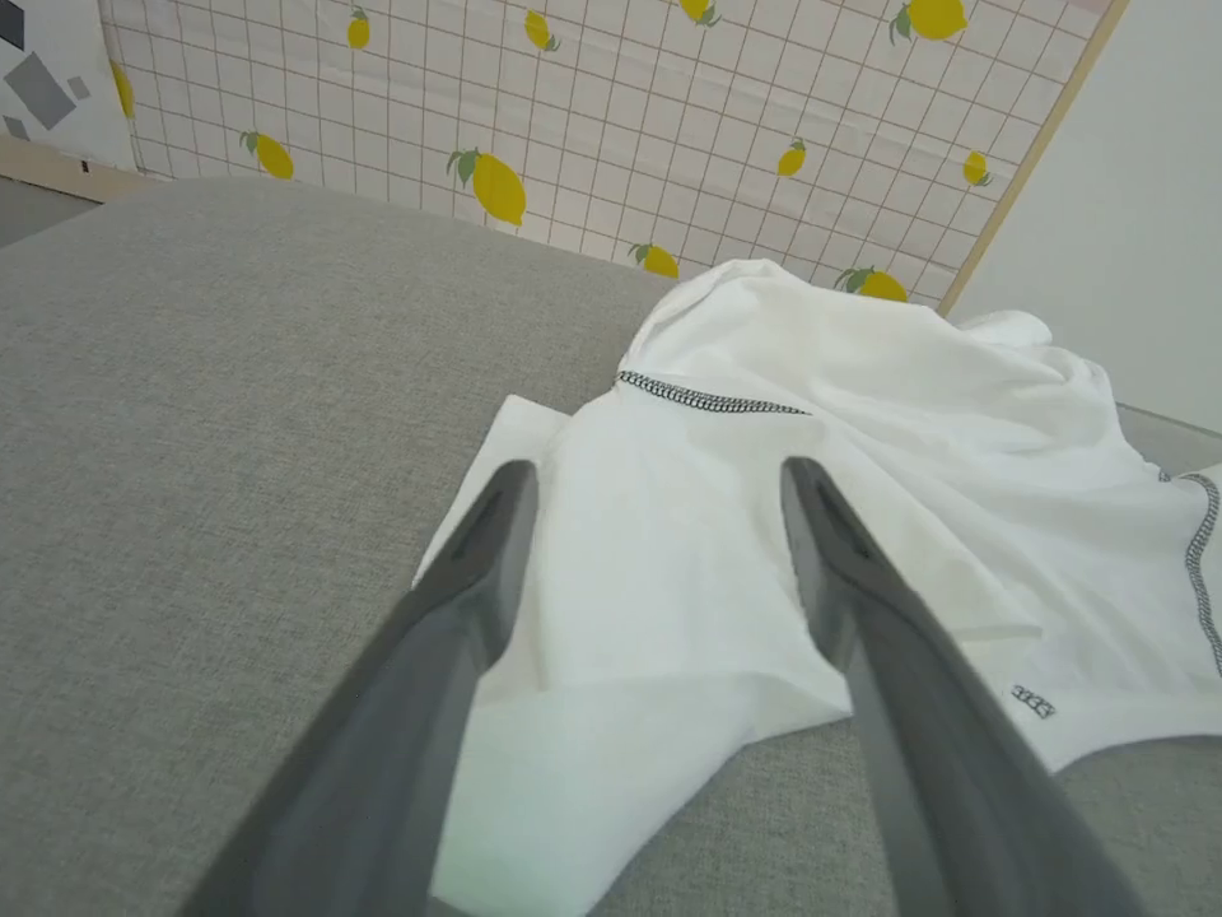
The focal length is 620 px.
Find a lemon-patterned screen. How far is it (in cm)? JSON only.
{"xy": [586, 101], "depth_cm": 82.1}
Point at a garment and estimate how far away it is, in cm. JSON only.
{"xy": [904, 408], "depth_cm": 31.3}
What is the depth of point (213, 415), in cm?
22.9
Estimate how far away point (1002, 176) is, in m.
0.812
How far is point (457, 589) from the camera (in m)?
0.079
